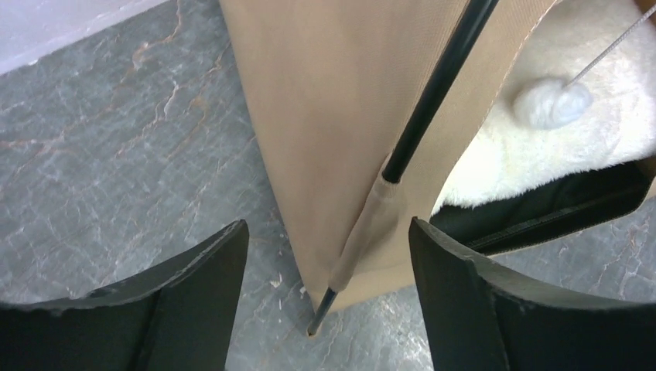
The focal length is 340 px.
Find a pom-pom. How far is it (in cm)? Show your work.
Pixel: (551, 103)
Edges: (523, 124), (579, 84)
Span in the image = √((579 − 523)² + (124 − 84)²) = 69 px
True span ≈ 4.8 cm
Depth = focal length × true span ÷ span in the image = 340 × 4.8 ÷ 69 = 23.7 cm
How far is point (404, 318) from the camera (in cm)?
28.7
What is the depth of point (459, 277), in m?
0.093
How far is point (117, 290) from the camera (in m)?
0.075
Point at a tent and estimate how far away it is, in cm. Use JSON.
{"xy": [333, 116], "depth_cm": 17.3}
